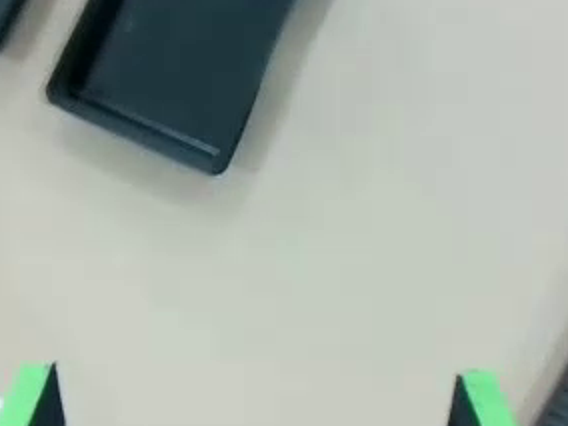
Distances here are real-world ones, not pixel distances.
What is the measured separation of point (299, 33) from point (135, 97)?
0.119 meters

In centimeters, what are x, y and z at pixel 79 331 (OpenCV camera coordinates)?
(-14.0, 8.2, 47.4)

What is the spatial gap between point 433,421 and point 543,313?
94mm

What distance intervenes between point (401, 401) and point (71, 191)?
0.262 meters

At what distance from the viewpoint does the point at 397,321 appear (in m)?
0.433

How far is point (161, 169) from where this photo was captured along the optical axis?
18.51 inches

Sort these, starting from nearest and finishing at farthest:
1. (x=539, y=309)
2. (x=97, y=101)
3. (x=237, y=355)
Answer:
(x=539, y=309) → (x=237, y=355) → (x=97, y=101)

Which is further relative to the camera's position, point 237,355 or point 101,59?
point 101,59

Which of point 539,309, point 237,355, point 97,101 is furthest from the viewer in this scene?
point 97,101

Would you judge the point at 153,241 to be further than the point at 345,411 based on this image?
Yes

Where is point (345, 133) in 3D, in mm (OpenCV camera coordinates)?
(39, -50, 448)

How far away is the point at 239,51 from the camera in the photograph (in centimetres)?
46.4

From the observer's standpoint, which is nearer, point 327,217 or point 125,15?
point 327,217

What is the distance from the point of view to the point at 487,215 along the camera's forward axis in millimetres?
427

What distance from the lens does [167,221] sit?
18.38 inches

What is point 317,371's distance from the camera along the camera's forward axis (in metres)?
0.441

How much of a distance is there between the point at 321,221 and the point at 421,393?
124mm

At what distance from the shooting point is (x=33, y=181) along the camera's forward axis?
48.9 centimetres

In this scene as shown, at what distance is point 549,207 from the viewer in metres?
0.419

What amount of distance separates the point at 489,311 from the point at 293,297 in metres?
0.122

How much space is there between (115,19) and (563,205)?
12.78 inches

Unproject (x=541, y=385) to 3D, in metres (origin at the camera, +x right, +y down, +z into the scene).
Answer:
(0.158, 0.106, 0.413)

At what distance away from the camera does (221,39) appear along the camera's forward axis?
1.533 ft
